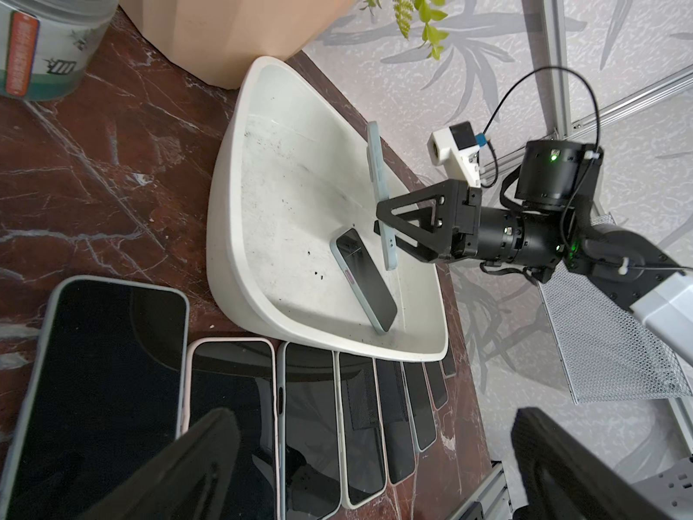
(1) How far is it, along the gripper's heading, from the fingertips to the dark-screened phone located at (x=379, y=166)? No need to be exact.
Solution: Still 25 centimeters.
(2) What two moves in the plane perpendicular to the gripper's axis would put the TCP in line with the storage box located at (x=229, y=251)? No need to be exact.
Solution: Needs 9 centimeters left and 1 centimeter up to point at the storage box located at (x=229, y=251).
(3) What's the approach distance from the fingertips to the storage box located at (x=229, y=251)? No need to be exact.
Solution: Roughly 10 centimeters.
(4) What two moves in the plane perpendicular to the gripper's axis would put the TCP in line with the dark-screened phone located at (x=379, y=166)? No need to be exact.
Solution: In the gripper frame, pointing the fingers straight at the dark-screened phone located at (x=379, y=166) calls for a shift of 1 centimeter right and 3 centimeters up.
